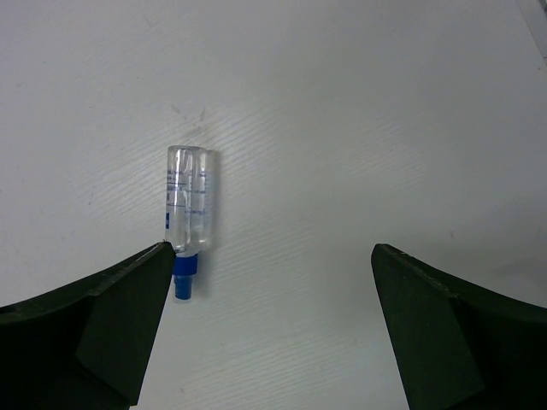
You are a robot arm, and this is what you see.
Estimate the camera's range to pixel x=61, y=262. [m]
About 0.331 m from the camera.
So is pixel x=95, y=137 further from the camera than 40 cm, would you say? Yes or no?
no
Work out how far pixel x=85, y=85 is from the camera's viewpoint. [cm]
Its depth is about 31.3 cm.
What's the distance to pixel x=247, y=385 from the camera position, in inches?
About 11.6 in.
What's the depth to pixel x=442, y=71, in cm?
About 24.7 cm from the camera.
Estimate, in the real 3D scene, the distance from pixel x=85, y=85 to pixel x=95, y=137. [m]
Approximately 0.049 m.
